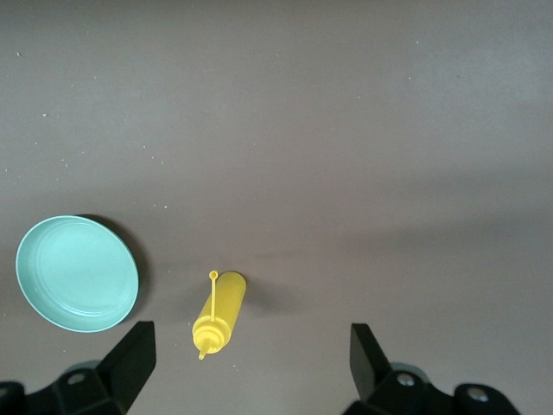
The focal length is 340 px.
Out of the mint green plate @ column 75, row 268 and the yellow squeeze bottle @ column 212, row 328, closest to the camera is the yellow squeeze bottle.
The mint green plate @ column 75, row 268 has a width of 19.8 cm.
